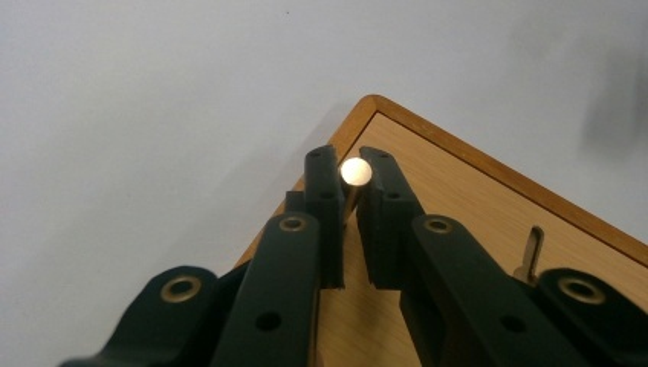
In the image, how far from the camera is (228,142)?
0.146m

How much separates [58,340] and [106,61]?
119mm

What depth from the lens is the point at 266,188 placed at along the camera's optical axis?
14.0 centimetres

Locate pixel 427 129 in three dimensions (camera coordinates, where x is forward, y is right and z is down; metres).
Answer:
(0.139, 0.043, -0.023)

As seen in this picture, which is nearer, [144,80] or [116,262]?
[116,262]

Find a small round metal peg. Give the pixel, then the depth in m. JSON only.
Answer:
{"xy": [355, 172], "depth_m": 0.095}

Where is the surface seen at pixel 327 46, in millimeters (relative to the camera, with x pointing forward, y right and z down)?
(182, 2, -75)

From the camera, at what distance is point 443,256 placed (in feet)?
0.210

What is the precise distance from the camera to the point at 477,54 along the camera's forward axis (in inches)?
7.92

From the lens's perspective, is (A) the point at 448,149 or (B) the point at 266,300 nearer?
(B) the point at 266,300

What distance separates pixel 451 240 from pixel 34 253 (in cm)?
13.7

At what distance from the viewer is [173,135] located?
0.143 meters

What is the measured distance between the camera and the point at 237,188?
0.138 meters

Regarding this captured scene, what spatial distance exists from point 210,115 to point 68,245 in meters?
0.074

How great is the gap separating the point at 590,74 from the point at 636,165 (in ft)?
0.224

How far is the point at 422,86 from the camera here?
18.0 centimetres

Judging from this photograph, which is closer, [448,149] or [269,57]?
[448,149]

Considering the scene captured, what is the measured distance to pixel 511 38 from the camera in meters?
0.214
